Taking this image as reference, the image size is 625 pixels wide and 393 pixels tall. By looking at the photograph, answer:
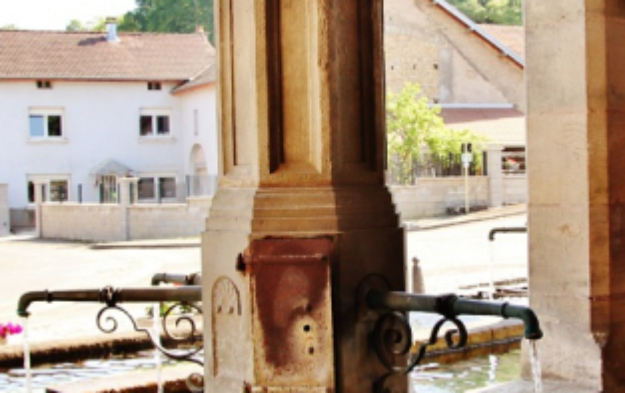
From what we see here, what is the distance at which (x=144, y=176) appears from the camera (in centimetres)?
3685

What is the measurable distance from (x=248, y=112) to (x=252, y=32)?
0.85ft

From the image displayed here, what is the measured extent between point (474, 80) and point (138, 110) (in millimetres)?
11904

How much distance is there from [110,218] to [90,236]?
1.10 meters

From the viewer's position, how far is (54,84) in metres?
37.0

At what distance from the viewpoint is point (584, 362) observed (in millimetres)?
4300

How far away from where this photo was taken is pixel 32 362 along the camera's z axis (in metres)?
6.20

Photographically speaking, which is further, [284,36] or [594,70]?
[594,70]

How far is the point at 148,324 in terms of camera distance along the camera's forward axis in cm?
688

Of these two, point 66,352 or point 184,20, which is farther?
point 184,20

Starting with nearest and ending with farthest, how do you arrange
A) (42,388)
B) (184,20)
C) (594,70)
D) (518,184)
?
1. (594,70)
2. (42,388)
3. (518,184)
4. (184,20)

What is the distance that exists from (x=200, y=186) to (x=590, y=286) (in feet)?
110

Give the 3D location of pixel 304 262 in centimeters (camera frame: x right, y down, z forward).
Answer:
(-2, 21, 336)

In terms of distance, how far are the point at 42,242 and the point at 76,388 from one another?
25134 mm

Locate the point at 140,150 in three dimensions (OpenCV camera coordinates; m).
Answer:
(-6.06, -1.63, 38.21)

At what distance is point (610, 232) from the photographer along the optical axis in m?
4.27

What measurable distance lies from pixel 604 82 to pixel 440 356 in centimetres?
259

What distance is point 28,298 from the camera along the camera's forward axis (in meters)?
4.60

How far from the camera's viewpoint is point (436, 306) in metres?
3.33

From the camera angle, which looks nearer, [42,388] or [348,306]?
[348,306]

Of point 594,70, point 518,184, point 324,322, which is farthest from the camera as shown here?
point 518,184

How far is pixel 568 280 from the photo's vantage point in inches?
171

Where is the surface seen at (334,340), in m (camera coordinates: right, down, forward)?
(0.07, 0.46, 3.39)
